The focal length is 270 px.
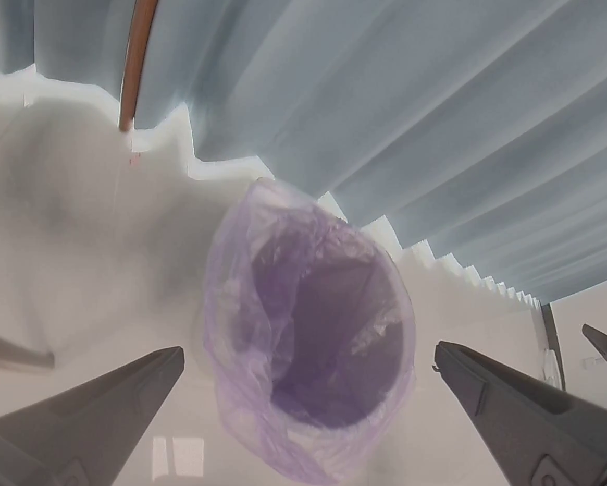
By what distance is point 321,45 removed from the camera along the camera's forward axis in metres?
0.32

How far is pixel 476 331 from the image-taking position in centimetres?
98.1

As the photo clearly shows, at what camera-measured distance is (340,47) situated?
32.3cm

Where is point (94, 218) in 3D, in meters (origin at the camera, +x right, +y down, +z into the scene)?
(-0.337, -0.032, 0.366)

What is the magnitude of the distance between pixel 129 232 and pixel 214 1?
0.37 meters

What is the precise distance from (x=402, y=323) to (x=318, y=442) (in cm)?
15.1

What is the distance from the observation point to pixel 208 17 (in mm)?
292

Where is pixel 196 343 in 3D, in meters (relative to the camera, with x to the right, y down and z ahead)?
(-0.172, 0.164, 0.409)

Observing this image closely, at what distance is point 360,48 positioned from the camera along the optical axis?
312 millimetres

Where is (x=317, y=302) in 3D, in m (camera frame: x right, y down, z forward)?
(0.017, 0.076, 0.342)

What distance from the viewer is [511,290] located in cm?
138.6

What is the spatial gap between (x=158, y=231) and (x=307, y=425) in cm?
37.6

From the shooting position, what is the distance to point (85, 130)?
391 mm

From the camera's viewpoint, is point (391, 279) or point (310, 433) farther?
point (391, 279)

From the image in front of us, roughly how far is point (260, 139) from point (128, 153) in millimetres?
257

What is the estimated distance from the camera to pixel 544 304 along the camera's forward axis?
1.76 metres

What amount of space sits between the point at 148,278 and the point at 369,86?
0.44 m

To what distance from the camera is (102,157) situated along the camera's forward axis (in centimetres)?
40.1

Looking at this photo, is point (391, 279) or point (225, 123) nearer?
point (391, 279)

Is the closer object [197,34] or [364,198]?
[197,34]

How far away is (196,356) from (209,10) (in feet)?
1.68

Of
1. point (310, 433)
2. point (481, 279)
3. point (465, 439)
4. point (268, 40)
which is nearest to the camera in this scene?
point (310, 433)

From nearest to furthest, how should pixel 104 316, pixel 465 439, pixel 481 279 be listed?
pixel 104 316 < pixel 465 439 < pixel 481 279
